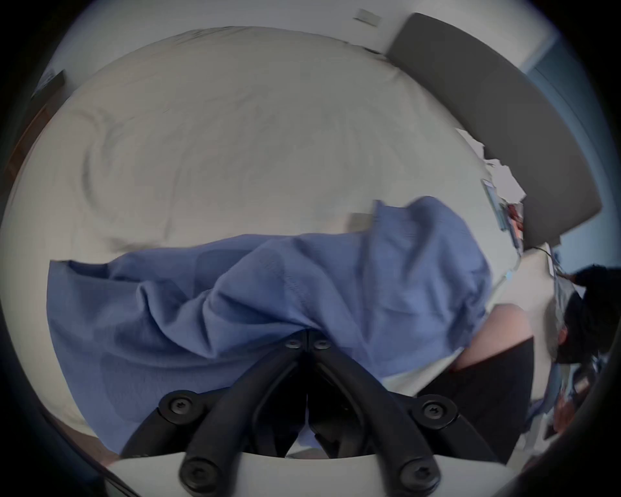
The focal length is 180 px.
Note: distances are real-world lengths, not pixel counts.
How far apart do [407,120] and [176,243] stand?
1.468 ft

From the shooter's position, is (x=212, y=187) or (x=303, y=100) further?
(x=303, y=100)

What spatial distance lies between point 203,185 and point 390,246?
6.05 inches

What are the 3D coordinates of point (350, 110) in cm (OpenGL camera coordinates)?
(6.3, 22.0, -23.4)

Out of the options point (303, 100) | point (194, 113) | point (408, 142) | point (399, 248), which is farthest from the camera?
point (408, 142)

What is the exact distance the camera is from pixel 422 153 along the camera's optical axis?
0.259m

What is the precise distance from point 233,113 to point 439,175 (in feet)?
1.080

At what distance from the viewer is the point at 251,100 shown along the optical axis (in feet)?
0.603

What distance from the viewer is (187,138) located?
0.142 m

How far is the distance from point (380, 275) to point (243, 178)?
134 mm

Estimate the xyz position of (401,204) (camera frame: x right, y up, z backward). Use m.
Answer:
(0.106, 0.053, -0.193)

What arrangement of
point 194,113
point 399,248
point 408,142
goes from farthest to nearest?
point 408,142
point 194,113
point 399,248

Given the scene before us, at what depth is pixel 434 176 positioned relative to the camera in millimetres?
244

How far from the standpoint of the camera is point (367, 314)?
108mm

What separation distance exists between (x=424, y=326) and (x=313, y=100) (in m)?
0.307

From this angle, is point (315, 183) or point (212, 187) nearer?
point (212, 187)

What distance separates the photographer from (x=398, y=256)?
111 millimetres

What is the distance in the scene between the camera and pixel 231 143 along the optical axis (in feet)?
0.504

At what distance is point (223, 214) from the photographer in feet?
0.432

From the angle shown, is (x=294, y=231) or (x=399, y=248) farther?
(x=294, y=231)

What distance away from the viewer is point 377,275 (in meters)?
0.109

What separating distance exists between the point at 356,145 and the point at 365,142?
0.85 inches

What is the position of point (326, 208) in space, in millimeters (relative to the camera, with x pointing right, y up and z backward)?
(14, 36, -160)
